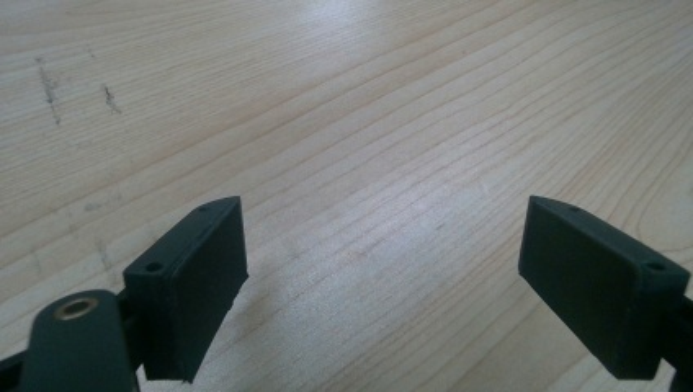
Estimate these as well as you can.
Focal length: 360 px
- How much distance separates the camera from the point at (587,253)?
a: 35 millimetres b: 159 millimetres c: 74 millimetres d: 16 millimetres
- c
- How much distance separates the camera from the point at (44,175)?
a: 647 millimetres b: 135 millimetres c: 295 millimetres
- b
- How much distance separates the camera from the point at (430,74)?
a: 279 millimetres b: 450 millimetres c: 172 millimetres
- c
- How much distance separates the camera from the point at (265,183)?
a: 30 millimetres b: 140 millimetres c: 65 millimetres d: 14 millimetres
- b
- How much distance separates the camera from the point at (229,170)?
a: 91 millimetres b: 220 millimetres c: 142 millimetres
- c
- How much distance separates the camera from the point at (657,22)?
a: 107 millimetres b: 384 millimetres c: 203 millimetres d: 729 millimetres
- c
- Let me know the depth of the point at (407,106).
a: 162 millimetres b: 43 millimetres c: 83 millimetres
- a
